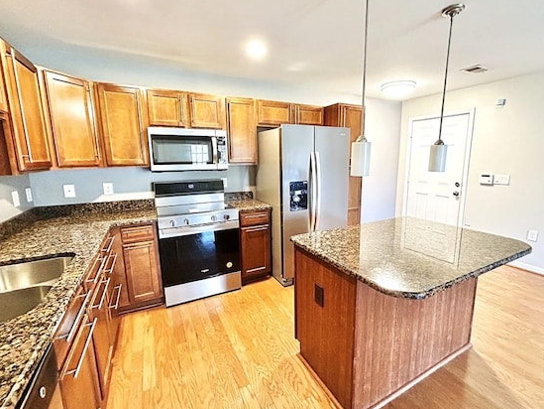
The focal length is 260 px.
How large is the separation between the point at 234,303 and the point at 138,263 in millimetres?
972

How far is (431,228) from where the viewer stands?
1922 millimetres

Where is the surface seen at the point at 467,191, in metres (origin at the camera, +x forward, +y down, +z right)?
(3.57, -0.19, 2.79)

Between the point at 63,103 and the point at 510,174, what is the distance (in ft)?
15.7

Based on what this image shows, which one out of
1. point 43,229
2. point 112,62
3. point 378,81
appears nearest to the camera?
point 43,229

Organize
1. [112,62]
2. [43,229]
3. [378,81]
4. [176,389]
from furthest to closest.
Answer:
[378,81] > [112,62] > [43,229] > [176,389]

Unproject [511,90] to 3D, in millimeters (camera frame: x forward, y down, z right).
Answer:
(3031, -1394, 2956)

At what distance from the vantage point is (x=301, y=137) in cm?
277

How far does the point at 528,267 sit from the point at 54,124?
17.0ft

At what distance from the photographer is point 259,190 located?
333 cm

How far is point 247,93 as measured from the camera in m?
3.29

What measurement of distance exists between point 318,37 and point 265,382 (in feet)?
8.45

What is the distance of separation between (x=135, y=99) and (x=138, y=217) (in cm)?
111

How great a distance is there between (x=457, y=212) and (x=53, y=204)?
4.95 metres

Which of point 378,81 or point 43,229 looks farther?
point 378,81

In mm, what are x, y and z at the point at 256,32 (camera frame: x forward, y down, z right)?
(2038, -1334, -115)

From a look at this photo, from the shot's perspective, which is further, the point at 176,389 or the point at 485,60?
the point at 485,60

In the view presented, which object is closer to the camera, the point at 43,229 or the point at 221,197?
the point at 43,229

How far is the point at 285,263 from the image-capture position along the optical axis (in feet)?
9.69

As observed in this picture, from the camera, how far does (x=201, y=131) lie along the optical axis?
8.77ft

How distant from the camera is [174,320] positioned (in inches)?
96.1

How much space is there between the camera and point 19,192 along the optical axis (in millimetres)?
2305

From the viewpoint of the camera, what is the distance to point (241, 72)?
3.02 meters
